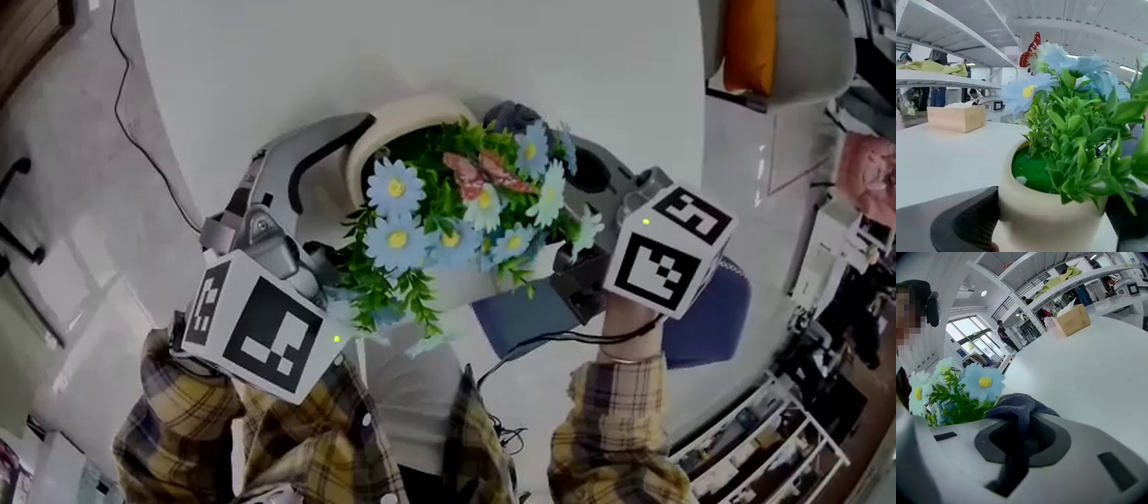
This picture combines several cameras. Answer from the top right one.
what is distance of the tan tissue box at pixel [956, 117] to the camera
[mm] About 377 millimeters from the camera.
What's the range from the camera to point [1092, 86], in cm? About 6 centimeters from the camera.
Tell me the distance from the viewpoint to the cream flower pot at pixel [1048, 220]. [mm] That's 53 millimeters.
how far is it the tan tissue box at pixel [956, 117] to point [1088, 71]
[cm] Looks like 41 centimeters.
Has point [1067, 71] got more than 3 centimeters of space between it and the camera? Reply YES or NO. YES
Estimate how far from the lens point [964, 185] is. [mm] Estimated at 155 millimeters.
